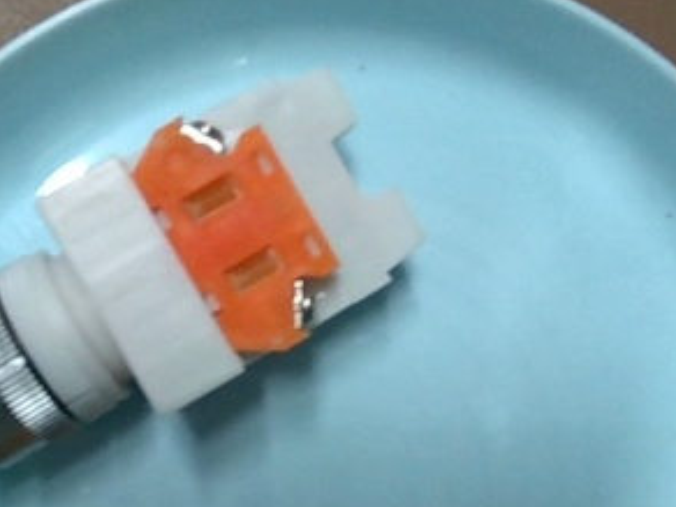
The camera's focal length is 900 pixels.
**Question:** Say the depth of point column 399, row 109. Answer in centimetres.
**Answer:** 16.0 cm

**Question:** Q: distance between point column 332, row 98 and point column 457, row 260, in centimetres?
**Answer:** 3.8 cm

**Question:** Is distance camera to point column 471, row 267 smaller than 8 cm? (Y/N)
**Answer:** N

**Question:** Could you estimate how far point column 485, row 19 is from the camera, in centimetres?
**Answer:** 15.7 cm

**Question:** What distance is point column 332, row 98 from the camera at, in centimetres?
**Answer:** 14.5 cm

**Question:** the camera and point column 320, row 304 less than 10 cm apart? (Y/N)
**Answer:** N

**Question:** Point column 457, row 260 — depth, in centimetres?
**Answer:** 16.3 cm

